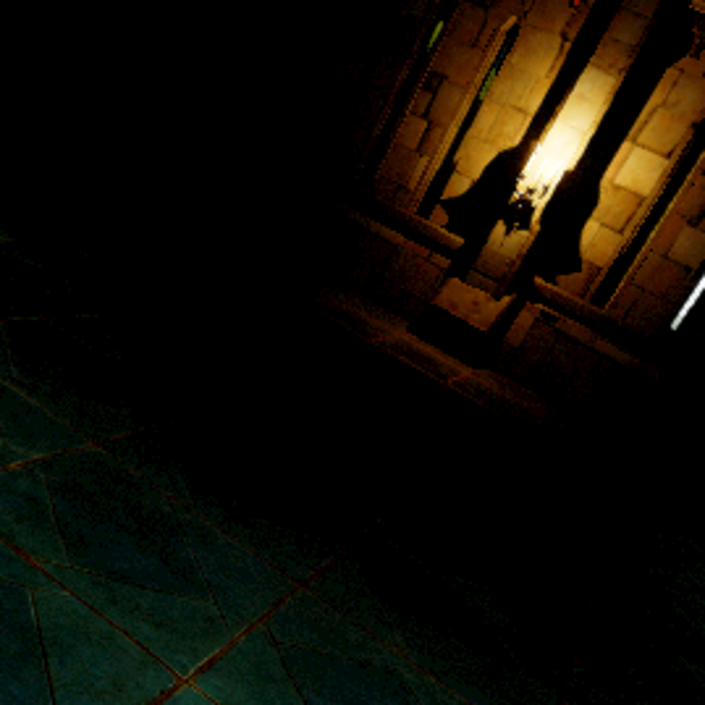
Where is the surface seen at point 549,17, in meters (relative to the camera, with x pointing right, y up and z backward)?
(2.34, 4.06, -11.62)

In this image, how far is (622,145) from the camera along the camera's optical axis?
11.4m

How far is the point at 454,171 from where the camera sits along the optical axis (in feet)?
39.7

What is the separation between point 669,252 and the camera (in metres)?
11.3

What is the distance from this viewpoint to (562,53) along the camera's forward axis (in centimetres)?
1160

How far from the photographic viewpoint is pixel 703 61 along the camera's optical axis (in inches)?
438

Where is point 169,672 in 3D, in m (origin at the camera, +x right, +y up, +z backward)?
(-0.67, -1.17, -2.86)

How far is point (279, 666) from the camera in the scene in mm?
3212

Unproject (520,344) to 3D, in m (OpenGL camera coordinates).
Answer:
(2.18, 0.01, -11.84)

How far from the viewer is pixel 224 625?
3294mm

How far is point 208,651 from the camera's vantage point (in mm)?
3078

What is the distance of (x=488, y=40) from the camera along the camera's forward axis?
11.9 m
